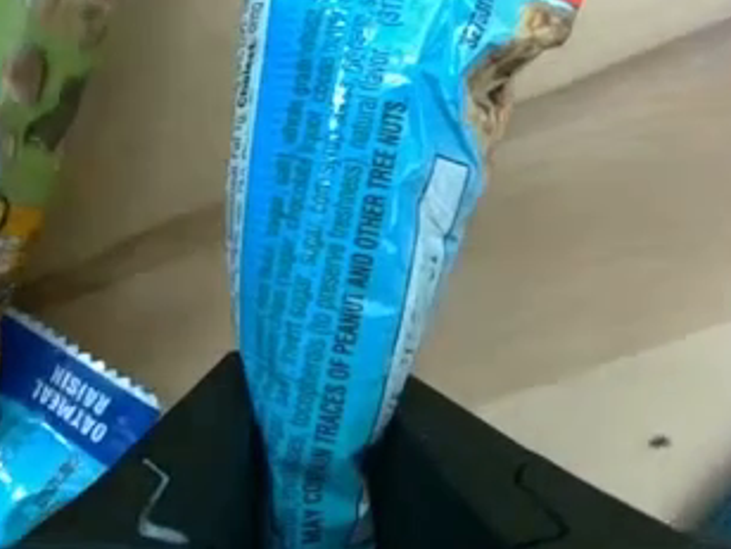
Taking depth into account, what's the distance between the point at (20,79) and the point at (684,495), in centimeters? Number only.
13.6
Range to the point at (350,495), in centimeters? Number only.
8.1
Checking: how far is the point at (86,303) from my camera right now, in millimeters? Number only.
127
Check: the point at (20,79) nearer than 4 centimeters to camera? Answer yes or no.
No.
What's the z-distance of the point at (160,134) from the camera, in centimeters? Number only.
12.2
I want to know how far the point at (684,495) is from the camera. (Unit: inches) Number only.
6.1
